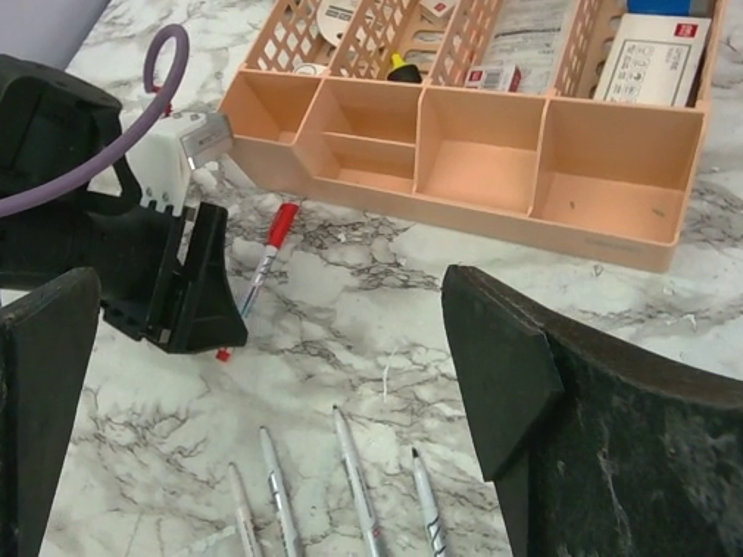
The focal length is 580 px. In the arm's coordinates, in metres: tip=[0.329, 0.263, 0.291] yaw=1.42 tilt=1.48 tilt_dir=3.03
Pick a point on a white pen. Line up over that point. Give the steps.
White pen: at (350, 460)
Going straight down, the gripper lands at: (457, 459)
Error right in the image ≈ -0.066 m
Error up in the image ≈ 0.003 m
Image right, in the arm's axes = (cos(yaw), sin(yaw)) = (cos(1.42), sin(1.42)) = (0.150, 0.989)
Image up, in the arm's axes = (-sin(yaw), cos(yaw)) = (-0.989, 0.150)
Move = error right * image right + error up * image up = -0.066 * (0.150, 0.989) + 0.003 * (-0.989, 0.150) = (-0.013, -0.065) m
Target = tip + move = (0.329, 0.263) + (-0.013, -0.065) = (0.316, 0.198) m
Length of the move = sqrt((-0.013)^2 + (-0.065)^2) = 0.066 m
Lined up already (within 0.02 m)? 0.066 >= 0.02, so no
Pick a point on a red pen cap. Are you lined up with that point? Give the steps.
Red pen cap: at (286, 215)
Going straight down, the gripper lands at: (457, 459)
Error right in the image ≈ -0.106 m
Error up in the image ≈ 0.198 m
Image right, in the arm's axes = (cos(yaw), sin(yaw)) = (cos(1.42), sin(1.42)) = (0.150, 0.989)
Image up, in the arm's axes = (-sin(yaw), cos(yaw)) = (-0.989, 0.150)
Move = error right * image right + error up * image up = -0.106 * (0.150, 0.989) + 0.198 * (-0.989, 0.150) = (-0.212, -0.075) m
Target = tip + move = (0.329, 0.263) + (-0.212, -0.075) = (0.117, 0.188) m
Length of the move = sqrt((-0.212)^2 + (-0.075)^2) = 0.225 m
Lined up (within 0.02 m)? 0.225 >= 0.02, so no
